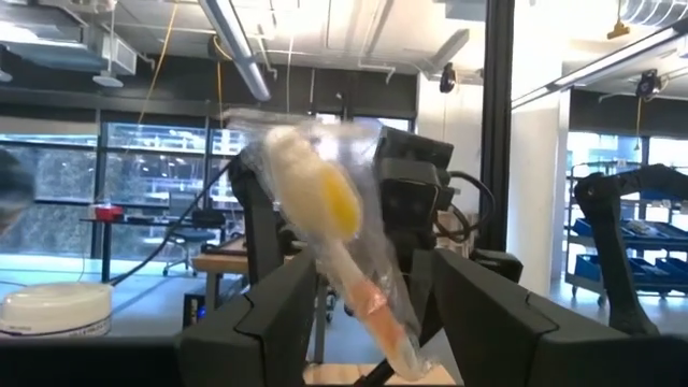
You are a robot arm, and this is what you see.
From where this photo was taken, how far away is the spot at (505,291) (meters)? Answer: About 0.07 meters.
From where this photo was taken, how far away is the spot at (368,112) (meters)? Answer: About 4.66 meters.
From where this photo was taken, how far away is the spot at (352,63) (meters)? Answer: About 4.54 meters.
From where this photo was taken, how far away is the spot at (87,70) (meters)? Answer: About 4.19 meters.
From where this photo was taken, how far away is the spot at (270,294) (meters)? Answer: About 0.07 meters.
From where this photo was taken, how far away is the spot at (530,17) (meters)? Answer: About 3.18 meters.
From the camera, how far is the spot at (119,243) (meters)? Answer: About 4.04 meters.
